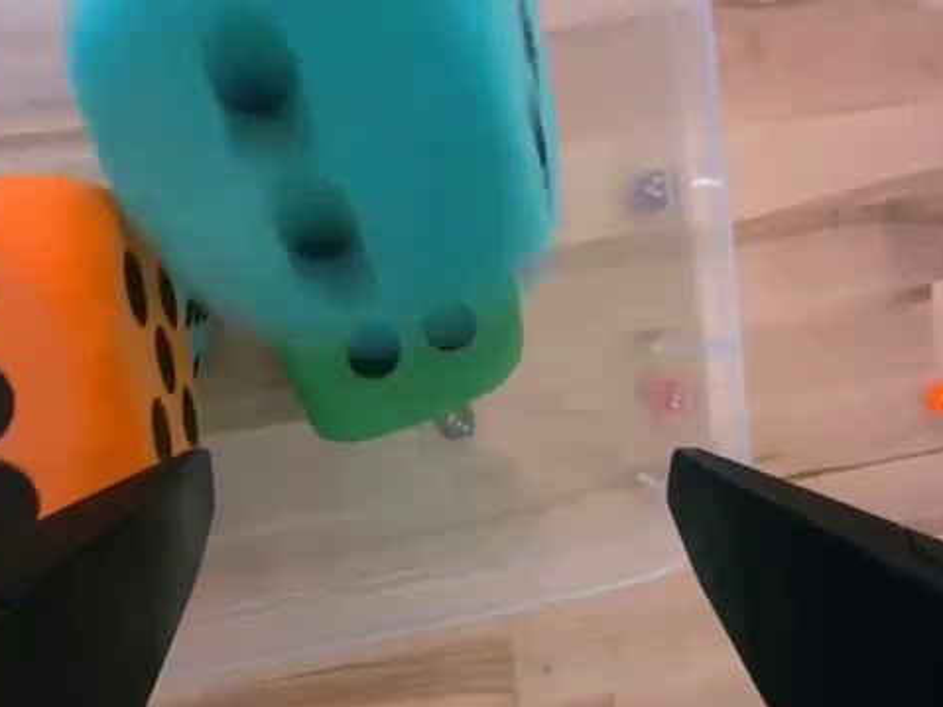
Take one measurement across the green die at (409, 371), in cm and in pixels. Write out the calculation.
Physical span: about 7.5 cm
Edge pixels: (300, 398), (522, 345)
Apparent span = sqrt((522 - 300)^2 + (398 - 345)^2) = 228 px
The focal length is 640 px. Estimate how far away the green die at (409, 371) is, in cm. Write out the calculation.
Distance = focal length * physical span / apparent span = 640 * 7.5 / 228 = 21.1 cm
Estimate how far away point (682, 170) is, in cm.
29.6
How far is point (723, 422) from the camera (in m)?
0.309
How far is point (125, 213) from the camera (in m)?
0.130
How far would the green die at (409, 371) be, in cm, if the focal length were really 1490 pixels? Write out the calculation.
Distance = focal length * physical span / apparent span = 1490 * 7.5 / 228 = 49.0 cm
